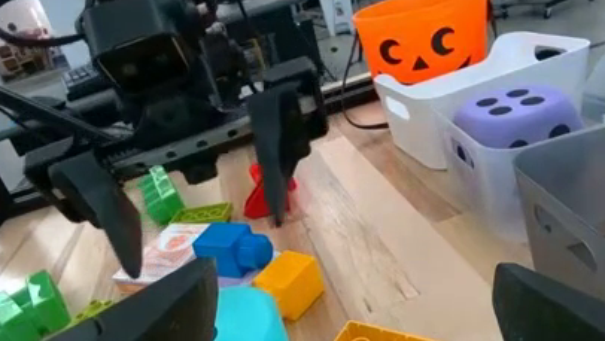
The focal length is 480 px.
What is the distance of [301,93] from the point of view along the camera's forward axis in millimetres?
306

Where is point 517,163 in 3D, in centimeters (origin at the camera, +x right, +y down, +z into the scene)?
(13.9, -0.5, 31.1)

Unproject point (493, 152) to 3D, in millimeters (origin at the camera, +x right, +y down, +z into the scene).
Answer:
(129, -12, 325)

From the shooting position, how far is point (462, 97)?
0.450 metres

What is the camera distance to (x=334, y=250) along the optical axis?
413 mm

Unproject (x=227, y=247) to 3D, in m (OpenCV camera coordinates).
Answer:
(-0.057, 0.059, 0.367)

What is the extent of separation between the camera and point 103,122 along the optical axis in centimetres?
109.2

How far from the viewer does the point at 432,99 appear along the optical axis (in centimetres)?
45.0

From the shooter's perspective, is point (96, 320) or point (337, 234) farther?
point (337, 234)

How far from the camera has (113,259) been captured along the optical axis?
0.501 metres

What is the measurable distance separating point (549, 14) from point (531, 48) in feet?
13.667

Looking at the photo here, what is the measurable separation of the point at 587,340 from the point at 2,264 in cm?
62.6

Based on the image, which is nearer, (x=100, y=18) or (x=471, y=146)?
(x=100, y=18)

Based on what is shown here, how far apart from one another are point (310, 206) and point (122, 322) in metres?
0.428

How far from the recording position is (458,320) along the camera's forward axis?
305 mm

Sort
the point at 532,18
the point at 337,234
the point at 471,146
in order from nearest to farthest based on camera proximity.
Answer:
the point at 471,146 → the point at 337,234 → the point at 532,18

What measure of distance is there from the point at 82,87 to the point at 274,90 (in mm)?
984

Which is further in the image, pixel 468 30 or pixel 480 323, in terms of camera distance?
pixel 468 30

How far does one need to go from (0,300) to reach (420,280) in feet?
1.158

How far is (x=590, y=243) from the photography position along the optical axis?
0.231 meters

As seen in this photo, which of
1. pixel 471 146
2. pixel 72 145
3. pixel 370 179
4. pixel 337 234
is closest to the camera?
pixel 72 145

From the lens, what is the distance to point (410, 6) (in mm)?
698

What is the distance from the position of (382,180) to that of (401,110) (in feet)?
0.257
